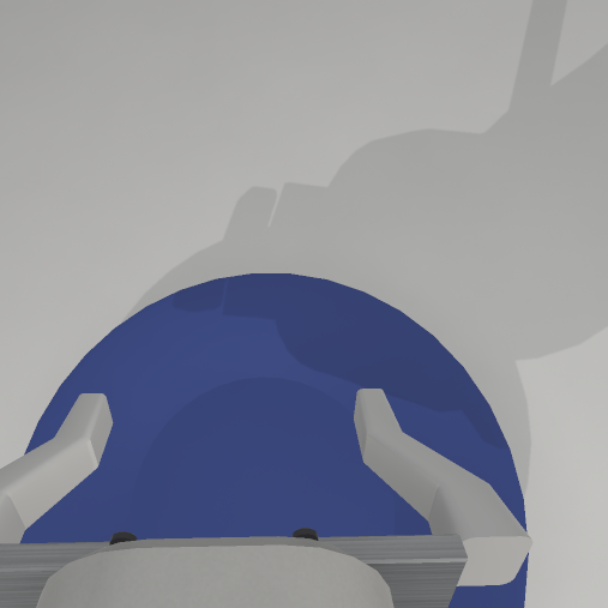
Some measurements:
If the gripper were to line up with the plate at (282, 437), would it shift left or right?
right
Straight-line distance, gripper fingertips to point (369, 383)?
2.4 inches
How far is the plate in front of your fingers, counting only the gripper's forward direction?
0.9 inches
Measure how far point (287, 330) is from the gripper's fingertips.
2.2 inches
